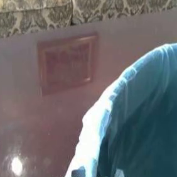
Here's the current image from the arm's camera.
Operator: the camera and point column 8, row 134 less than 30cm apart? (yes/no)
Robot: No
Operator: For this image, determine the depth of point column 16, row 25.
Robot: 122.8cm
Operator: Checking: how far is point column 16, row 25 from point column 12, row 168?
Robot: 86.7cm
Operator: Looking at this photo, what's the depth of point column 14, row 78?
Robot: 72.2cm
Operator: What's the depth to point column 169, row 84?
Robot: 23.5cm
